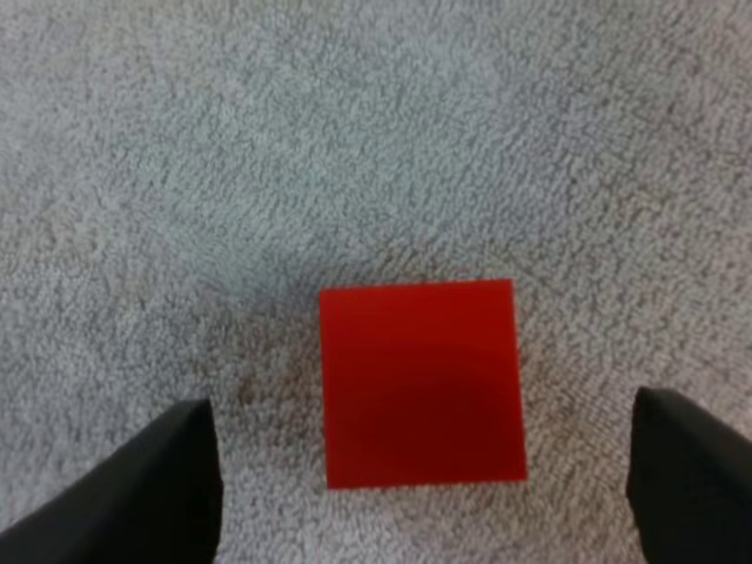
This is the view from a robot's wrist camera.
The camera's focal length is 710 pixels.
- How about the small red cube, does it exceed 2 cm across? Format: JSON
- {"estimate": true}
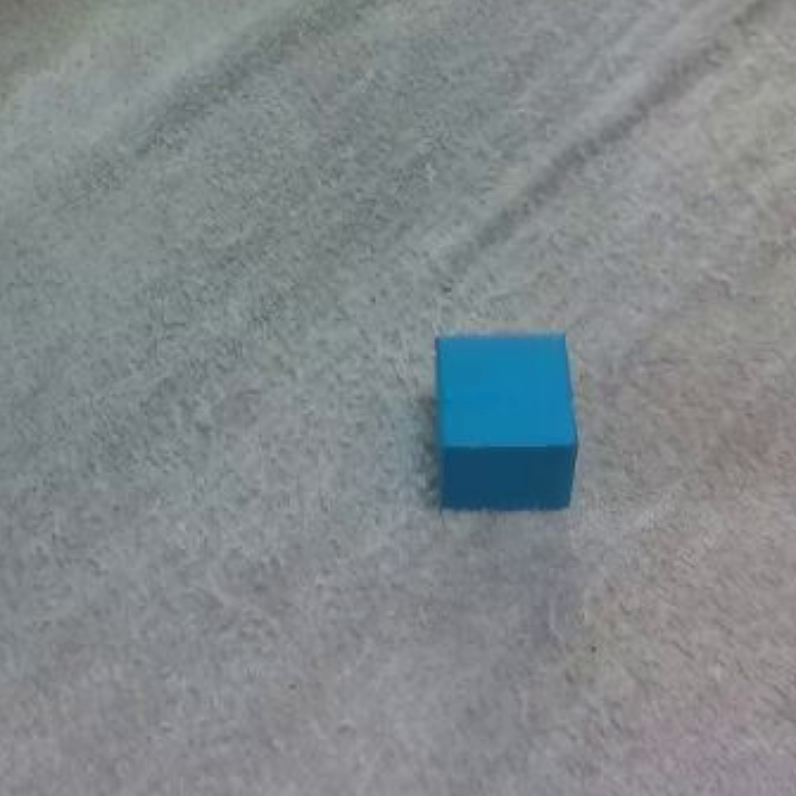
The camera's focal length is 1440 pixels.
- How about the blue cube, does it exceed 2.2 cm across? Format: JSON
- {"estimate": true}
